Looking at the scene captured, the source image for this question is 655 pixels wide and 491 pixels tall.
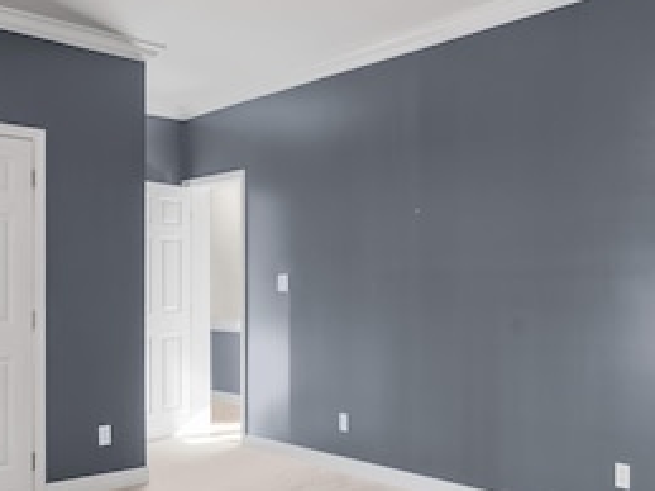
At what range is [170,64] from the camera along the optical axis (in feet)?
17.6

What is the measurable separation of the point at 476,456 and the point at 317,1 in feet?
8.73

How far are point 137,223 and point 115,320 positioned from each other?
2.07ft

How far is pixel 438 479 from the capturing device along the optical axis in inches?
174

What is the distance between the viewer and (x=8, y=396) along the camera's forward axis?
4.26 meters

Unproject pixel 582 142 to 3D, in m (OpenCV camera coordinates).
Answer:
(1.29, -0.50, 3.85)

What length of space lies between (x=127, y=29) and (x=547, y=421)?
3296 mm

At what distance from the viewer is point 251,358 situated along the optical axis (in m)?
5.94

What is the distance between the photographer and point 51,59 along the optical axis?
15.2 feet

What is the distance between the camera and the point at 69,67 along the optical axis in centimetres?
469

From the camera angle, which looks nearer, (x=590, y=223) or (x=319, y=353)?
(x=590, y=223)

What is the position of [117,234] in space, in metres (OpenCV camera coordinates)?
(-1.30, -0.05, 4.81)

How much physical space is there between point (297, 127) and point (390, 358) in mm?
1860

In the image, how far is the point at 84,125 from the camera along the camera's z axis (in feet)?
15.5

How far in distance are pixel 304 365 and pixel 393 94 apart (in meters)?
1.98

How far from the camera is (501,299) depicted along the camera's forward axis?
416 cm

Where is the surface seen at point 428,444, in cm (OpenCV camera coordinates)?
(62, 122, 450)

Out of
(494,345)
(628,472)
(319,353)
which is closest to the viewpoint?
(628,472)

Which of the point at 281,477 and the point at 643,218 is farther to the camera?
the point at 281,477

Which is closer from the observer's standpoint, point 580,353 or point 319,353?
point 580,353

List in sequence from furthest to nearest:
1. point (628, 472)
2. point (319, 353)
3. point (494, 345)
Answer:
point (319, 353) → point (494, 345) → point (628, 472)

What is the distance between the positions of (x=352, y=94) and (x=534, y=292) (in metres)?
1.94

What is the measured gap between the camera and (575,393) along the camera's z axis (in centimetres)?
377
